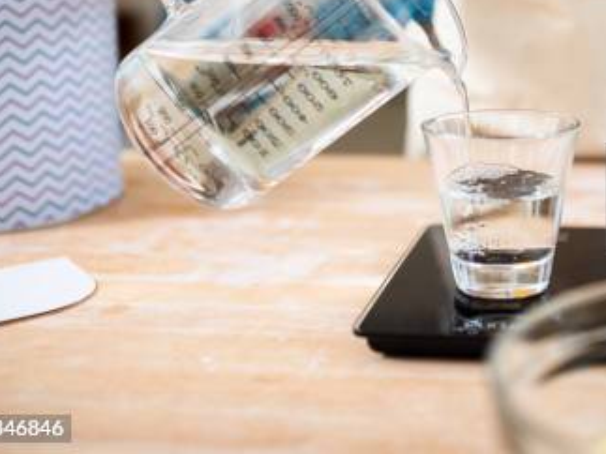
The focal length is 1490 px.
Q: distance camera the glass pitcher
Answer in a sentence.
A: The estimated depth of the glass pitcher from the camera is 0.763 m.
Q: Distance of the black scale platform from the lens? Answer in a sentence.
A: From where the picture was taken, the black scale platform is about 0.737 m away.
Q: Which object has the greater depth, the drinking glass or point (77,62)? Answer in a sentence.
A: Measured from the camera, the farther of the drinking glass and point (77,62) is point (77,62).
Q: Measure the straight-line distance from the drinking glass near (501,196) to the glass pitcher near (286,53). Answer in a sentence.
A: The distance of the drinking glass near (501,196) from the glass pitcher near (286,53) is about 0.132 m.
Q: In the actual world, the black scale platform near (460,319) is how far from point (181,332)? Answer in a sentence.
A: Between the black scale platform near (460,319) and point (181,332), the distance is 0.143 m.
